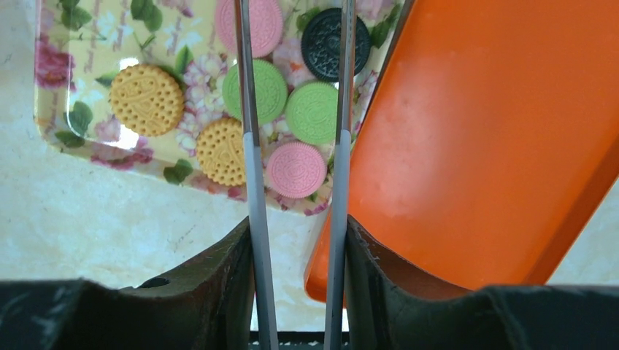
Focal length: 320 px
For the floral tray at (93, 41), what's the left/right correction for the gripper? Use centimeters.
left 14.0 centimeters

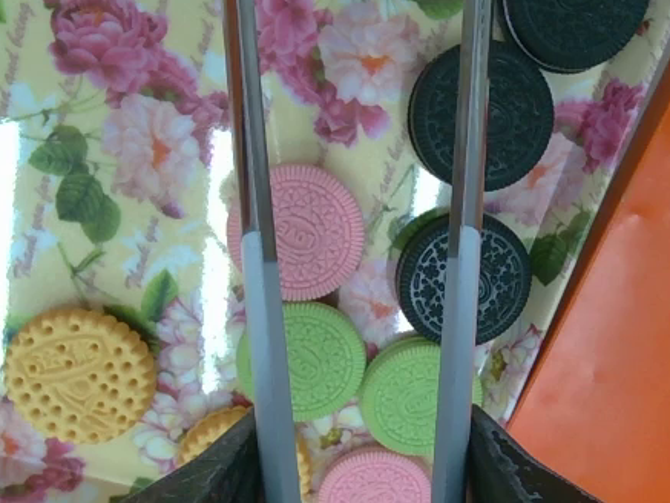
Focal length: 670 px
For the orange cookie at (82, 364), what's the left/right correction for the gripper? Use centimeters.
left 9.6 centimeters

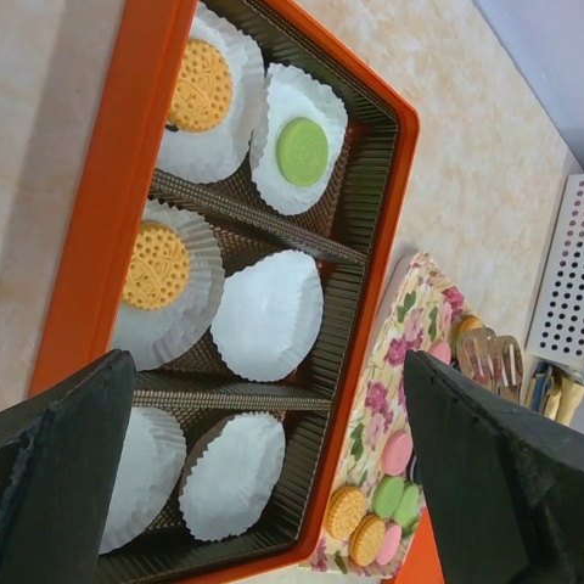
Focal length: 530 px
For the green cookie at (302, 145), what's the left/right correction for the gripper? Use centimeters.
right 2.3 centimeters

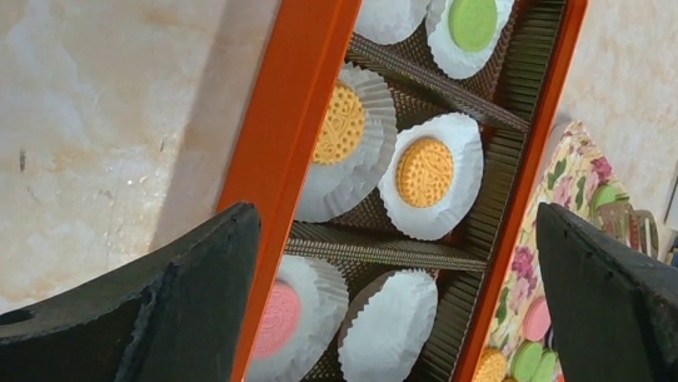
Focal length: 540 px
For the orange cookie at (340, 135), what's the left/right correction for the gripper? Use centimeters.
left 3.1 centimeters

